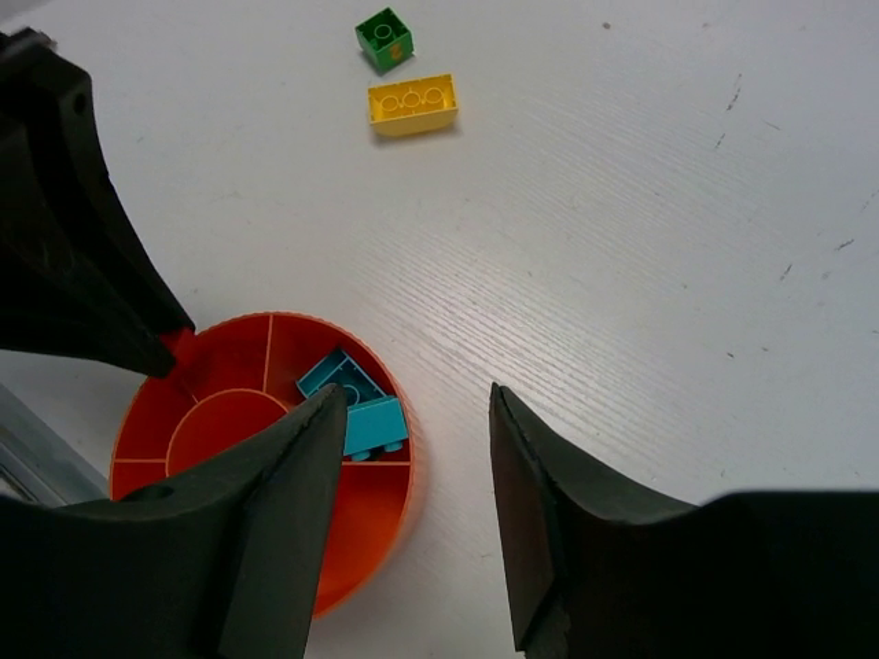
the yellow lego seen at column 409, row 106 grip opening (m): 0.037
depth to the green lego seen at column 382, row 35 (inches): 16.2
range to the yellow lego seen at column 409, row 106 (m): 0.393
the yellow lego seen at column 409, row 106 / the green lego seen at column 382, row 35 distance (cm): 7.0
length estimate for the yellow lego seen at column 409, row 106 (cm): 6.3
